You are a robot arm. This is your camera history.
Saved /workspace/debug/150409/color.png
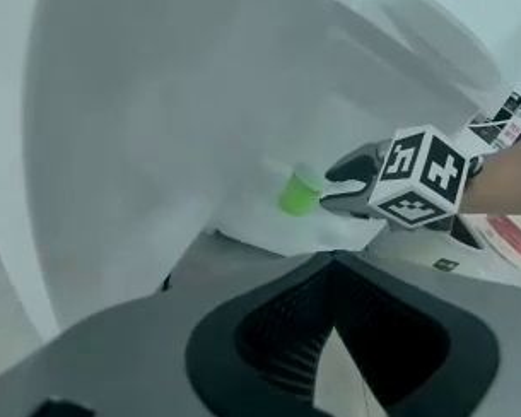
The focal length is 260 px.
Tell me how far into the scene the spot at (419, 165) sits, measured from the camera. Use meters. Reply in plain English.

0.20 metres or so.

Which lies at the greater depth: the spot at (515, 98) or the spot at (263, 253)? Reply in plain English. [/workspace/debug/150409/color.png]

The spot at (515, 98) is further away.

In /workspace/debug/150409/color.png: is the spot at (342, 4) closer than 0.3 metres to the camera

yes

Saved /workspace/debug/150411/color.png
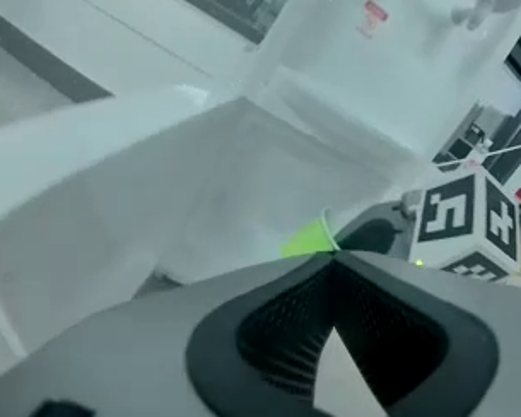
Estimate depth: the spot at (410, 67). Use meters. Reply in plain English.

I'd estimate 0.26 metres.

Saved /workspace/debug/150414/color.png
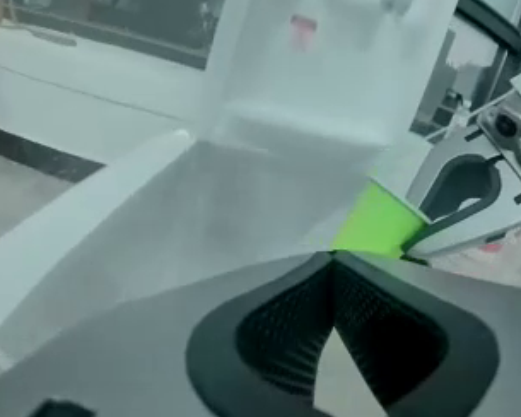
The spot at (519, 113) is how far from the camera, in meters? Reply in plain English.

0.11 metres from the camera.

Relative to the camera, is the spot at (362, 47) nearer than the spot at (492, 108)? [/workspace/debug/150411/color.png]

yes

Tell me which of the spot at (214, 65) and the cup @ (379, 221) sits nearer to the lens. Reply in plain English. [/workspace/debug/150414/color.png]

Going with the cup @ (379, 221).

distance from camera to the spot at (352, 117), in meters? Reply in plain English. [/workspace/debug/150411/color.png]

0.27 metres from the camera.

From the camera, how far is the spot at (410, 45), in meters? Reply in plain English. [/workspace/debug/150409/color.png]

The depth is 0.21 metres.

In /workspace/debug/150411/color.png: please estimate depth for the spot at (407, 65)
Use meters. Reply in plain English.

Approximately 0.26 metres.

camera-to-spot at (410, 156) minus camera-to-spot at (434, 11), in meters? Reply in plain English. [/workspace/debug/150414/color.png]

The gap is 0.57 metres.

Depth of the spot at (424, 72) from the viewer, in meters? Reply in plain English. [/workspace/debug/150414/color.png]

It's 0.28 metres away.

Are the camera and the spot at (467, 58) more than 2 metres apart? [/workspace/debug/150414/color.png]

no

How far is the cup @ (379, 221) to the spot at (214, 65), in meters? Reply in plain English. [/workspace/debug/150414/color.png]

Roughly 0.24 metres.

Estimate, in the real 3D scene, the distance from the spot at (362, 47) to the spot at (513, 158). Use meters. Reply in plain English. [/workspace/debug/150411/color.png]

It's about 1.31 metres.

